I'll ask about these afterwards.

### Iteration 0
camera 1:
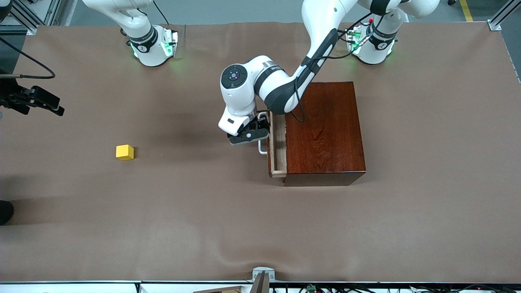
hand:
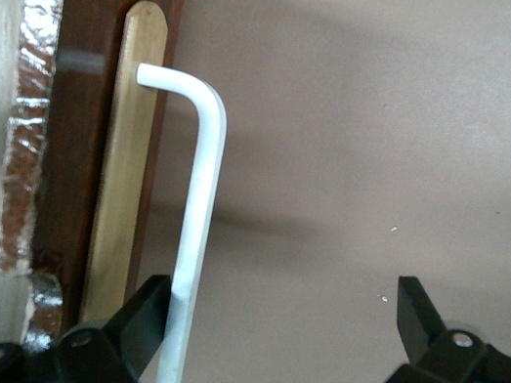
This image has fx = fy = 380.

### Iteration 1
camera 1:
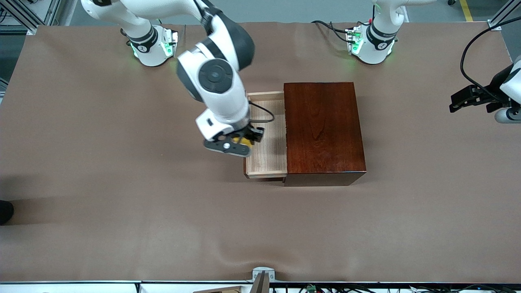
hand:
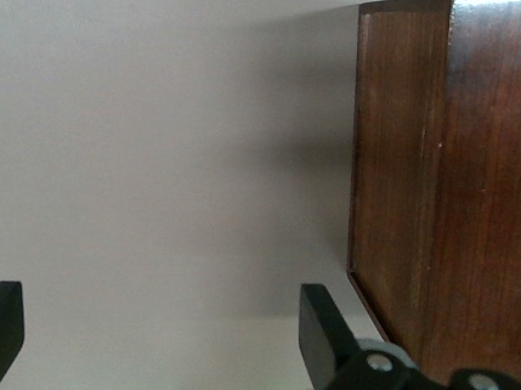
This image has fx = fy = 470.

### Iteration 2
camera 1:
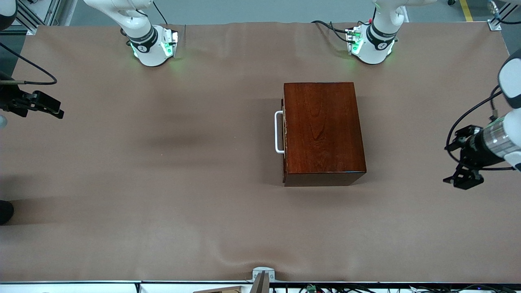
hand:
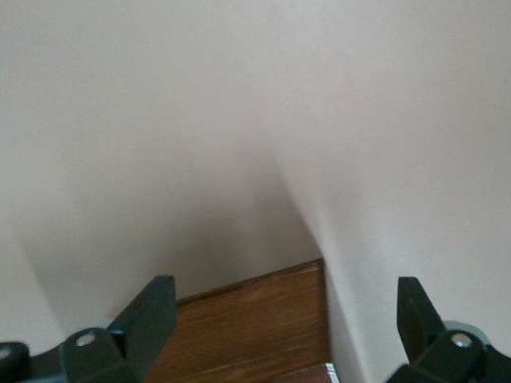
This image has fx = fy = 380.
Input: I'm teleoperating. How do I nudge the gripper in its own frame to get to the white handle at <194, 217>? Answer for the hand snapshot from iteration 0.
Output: In the end effector's own frame, reaching the white handle at <194, 217> takes a move of 2.9 cm left, 4.3 cm up and 3.0 cm back.
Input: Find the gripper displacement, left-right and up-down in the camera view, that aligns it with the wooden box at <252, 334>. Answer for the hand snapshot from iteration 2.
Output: The planar move that aligns the end effector with the wooden box at <252, 334> is 5.2 cm left and 15.7 cm down.
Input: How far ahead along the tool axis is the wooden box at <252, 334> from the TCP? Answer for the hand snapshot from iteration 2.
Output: Projected onto the approach axis, the distance from the fingertips to the wooden box at <252, 334> comes to 23.3 cm.
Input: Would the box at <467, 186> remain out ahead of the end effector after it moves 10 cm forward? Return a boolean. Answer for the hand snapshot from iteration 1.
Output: true
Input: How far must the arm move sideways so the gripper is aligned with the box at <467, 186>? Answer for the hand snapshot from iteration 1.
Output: To be in line with the box at <467, 186>, the fingertips should slide 22.9 cm right.
